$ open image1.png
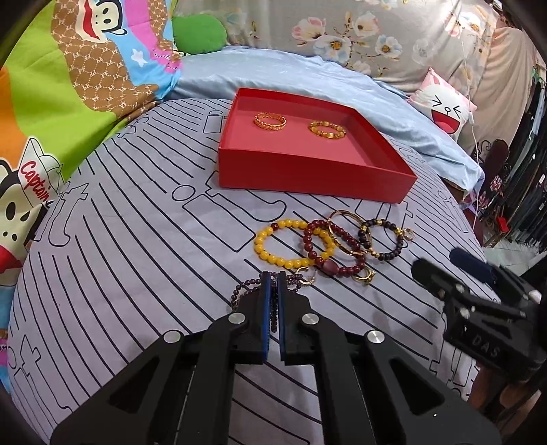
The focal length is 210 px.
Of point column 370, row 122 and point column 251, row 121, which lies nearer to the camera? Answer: point column 251, row 121
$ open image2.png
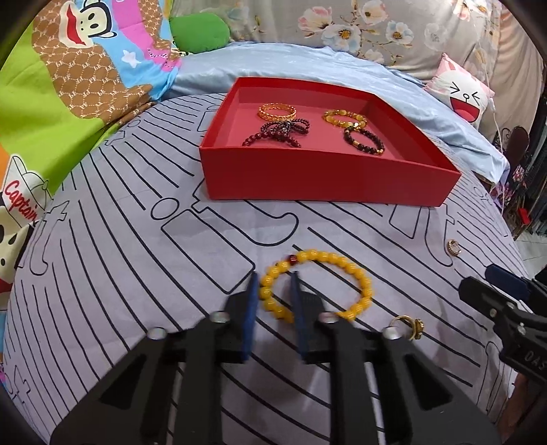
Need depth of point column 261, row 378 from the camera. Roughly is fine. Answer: 91 mm
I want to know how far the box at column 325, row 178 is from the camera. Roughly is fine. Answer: 152 mm
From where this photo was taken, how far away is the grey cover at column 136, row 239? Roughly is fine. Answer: 137 mm
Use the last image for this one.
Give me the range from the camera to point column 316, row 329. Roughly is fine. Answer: 75 mm
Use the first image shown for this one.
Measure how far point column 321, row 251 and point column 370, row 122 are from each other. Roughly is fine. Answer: 465 mm
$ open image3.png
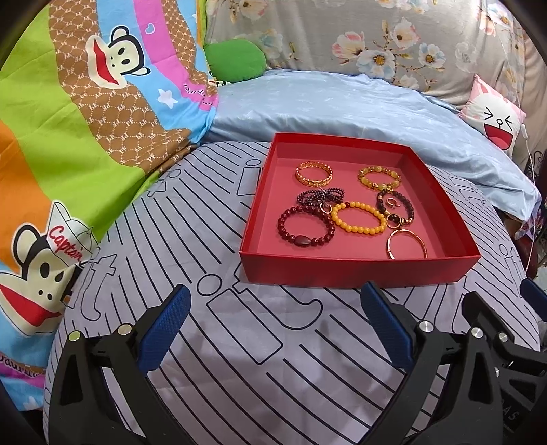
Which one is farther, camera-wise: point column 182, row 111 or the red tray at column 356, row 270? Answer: point column 182, row 111
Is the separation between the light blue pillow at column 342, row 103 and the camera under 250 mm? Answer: no
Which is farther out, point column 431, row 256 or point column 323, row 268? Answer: point column 431, row 256
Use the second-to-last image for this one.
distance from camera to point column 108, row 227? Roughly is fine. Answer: 141 mm
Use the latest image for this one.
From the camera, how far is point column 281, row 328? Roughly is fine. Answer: 163 mm
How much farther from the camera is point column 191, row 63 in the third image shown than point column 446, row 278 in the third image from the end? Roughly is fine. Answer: 400 mm
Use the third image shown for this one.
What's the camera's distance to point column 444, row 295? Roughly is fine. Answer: 162 mm
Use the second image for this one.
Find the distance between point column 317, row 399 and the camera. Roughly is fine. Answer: 83 mm
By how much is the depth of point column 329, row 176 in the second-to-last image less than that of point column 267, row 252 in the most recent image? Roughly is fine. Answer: 67 mm
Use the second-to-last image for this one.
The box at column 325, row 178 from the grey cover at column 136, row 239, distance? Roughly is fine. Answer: 152 mm
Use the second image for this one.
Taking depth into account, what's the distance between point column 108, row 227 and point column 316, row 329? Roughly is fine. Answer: 176 mm
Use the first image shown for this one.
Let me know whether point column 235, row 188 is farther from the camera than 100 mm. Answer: yes
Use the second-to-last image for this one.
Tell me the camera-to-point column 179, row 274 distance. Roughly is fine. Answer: 125 mm
